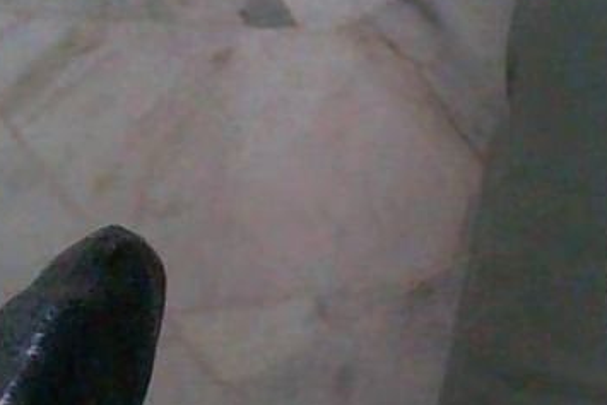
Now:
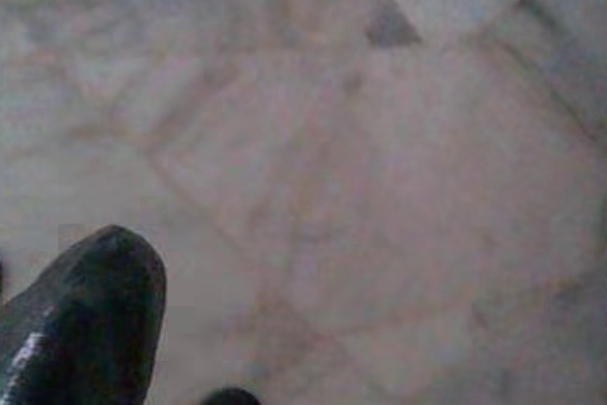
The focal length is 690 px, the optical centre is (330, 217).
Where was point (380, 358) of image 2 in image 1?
[215, 339]
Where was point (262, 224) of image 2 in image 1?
[109, 193]
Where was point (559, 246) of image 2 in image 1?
[416, 245]
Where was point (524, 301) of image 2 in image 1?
[372, 297]
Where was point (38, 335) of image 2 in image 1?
on the gripper
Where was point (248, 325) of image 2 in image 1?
hidden
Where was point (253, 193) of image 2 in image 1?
[104, 161]
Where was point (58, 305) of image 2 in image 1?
on the gripper
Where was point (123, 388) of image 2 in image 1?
on the gripper
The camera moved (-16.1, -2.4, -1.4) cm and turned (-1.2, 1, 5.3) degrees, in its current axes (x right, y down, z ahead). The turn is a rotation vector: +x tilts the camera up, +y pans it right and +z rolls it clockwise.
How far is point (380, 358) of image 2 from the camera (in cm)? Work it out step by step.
In image 1: (215, 339)
Lens distortion: small
With the camera's turn undone = (215, 339) rotated by (1.2, -1, -5.3) degrees = (214, 335)
Parallax in x = 214 − 380 = -166 px
Pixels from centre = 214 − 330 = -116 px
Depth = (focal length × move right − pixels from centre × move ahead) / parallax = (690 × (-16.1) − (-116) × (-1.4)) / (-166) = (-11109 − 162.4) / (-166) = -11271.4 / (-166) = 67.9 cm
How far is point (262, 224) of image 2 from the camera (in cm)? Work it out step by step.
In image 1: (109, 193)
Lens distortion: small
With the camera's turn undone = (109, 193) rotated by (1.2, -1, -5.3) degrees = (94, 200)
Parallax in x = 94 − 262 = -168 px
Pixels from centre = 94 − 330 = -236 px
Depth = (focal length × move right − pixels from centre × move ahead) / parallax = (690 × (-16.1) − (-236) × (-1.4)) / (-168) = (-11109 − 330.4) / (-168) = -11439.4 / (-168) = 68.1 cm
